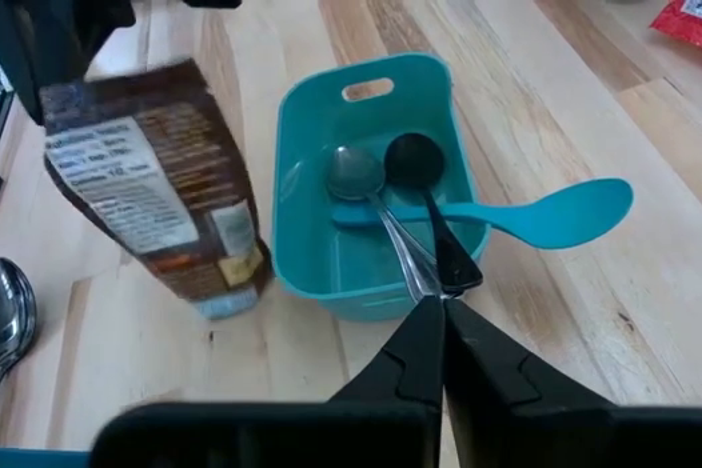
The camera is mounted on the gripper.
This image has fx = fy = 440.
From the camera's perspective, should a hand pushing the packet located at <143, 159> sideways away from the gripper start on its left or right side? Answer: Right
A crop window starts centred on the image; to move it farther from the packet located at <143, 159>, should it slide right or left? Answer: Right
